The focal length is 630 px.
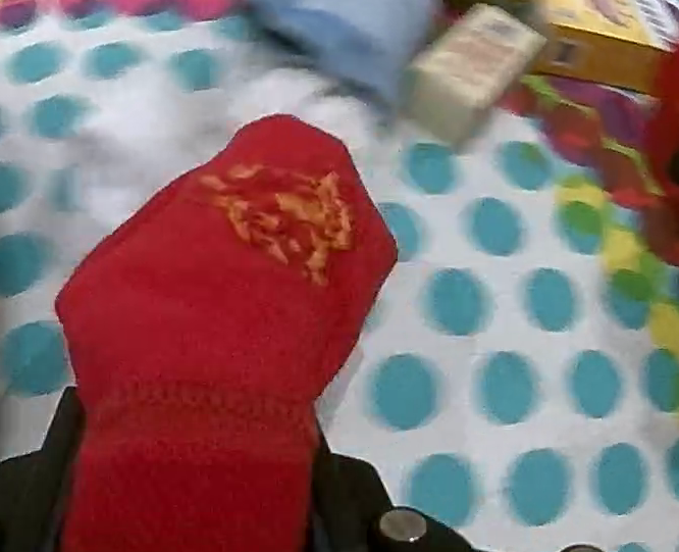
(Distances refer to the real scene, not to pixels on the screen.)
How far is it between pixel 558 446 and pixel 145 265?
15.2 cm

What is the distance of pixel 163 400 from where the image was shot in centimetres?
8.3

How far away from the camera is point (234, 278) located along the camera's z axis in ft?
0.31

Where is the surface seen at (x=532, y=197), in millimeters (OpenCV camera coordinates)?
(76, -29, 235)

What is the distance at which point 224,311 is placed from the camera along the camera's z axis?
9.2 centimetres

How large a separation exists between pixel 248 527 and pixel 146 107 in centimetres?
18.7

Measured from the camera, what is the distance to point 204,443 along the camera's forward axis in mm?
79

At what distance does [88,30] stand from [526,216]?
19.7cm

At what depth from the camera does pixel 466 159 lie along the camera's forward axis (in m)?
0.24

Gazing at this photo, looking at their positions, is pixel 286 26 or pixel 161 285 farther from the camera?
pixel 286 26

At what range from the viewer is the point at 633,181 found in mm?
251

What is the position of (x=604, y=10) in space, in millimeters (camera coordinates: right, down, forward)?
(132, -118, 260)

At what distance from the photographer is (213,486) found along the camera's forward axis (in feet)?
0.25

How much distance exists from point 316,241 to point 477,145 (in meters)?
0.16

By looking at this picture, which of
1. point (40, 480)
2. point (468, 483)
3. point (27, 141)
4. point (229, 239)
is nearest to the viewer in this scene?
point (40, 480)

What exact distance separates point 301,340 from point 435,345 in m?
0.11

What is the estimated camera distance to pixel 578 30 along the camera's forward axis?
0.25 metres

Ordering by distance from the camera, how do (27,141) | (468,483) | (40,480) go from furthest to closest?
(27,141)
(468,483)
(40,480)

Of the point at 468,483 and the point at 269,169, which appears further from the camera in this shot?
the point at 468,483

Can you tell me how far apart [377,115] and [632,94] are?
0.16 m

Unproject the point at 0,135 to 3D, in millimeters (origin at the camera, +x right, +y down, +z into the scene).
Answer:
(-127, -53, 208)

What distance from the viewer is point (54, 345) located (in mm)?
177

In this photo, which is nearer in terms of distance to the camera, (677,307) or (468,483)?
(468,483)
